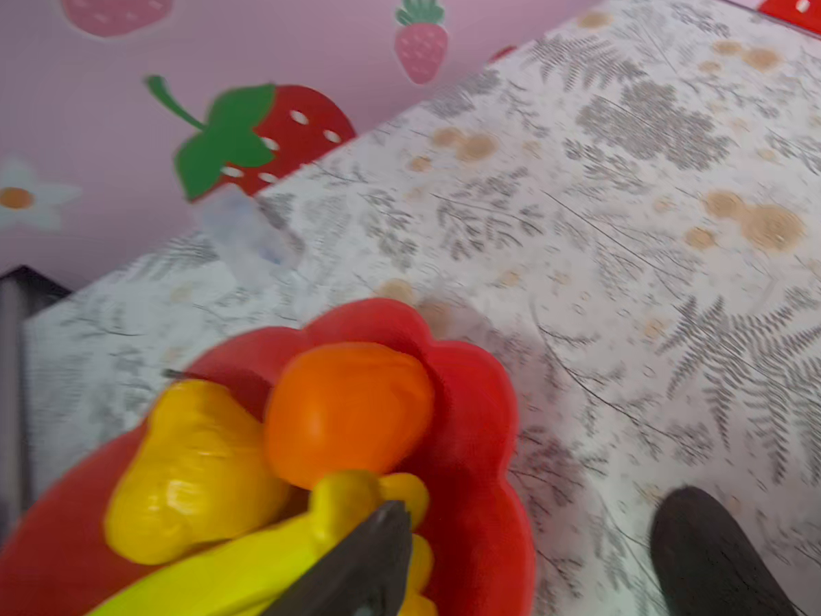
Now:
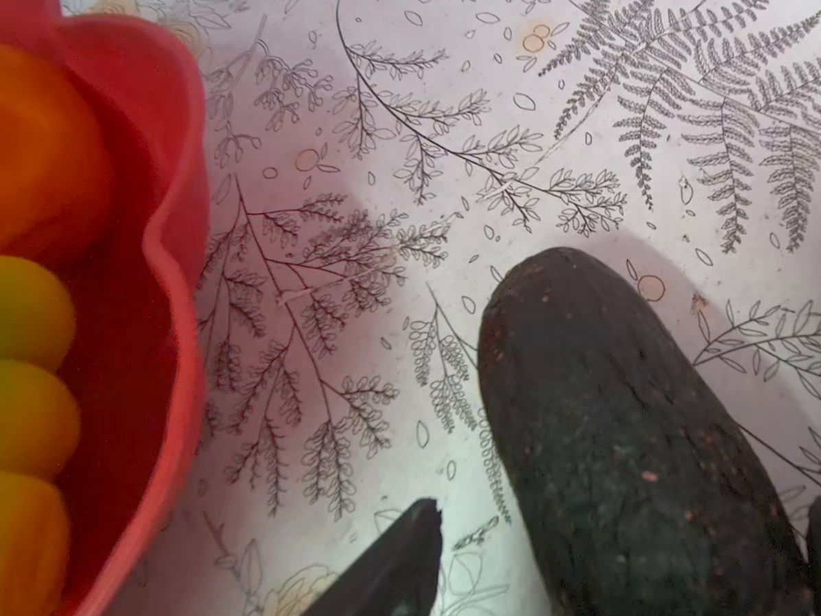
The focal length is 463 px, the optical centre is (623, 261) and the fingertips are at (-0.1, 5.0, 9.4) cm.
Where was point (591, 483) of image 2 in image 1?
out of view
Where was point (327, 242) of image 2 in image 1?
[535, 458]
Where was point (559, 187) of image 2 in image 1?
[672, 431]
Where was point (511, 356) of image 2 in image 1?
[677, 552]
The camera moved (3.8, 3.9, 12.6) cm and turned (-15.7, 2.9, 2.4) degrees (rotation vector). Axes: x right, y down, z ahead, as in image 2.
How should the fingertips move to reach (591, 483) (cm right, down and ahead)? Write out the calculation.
In image 1: out of view, so can't triangulate
Depth ≈ 8.2 cm
Right of the camera ≈ -0.6 cm
Down from the camera ≈ 3.7 cm
From the fingertips = (right, down, depth) − fingertips = (-0.6, 3.7, 8.2) − (-0.1, 5.0, 9.4) = (-0.5, -1.3, -1.2) cm
Is that point where the fingertips would close? maybe
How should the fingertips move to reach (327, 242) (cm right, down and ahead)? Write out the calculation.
In image 1: (535, 458)
Lens distortion: small
Corrected for the turn = (535, 458) rotated by (15.7, -2.9, -2.4) degrees = (523, 326)
Shift in x = 523 − 327 = 196 px
Pixels from centre = 523 − 623 = -100 px
Depth = (focal length × move right − pixels from centre × move ahead) / shift = (463 × 3.8 − (-100) × 12.6) / 196 = (1759.4 − (-1260)) / 196 = 3019.4 / 196 = 15.4 cm
Right of the camera = (x − centre x) × depth / focal length = (327 − 623) × 15.4 / 463 = -9.8 cm
Down from the camera = (y − centre y) × depth / focal length = (242 − 261) × 15.4 / 463 = -0.6 cm
From the fingertips = (right, down, depth) − fingertips = (-9.8, -0.6, 15.4) − (-0.1, 5.0, 9.4) = (-9.7, -5.6, 6.0) cm
Is that point where the fingertips would close? no
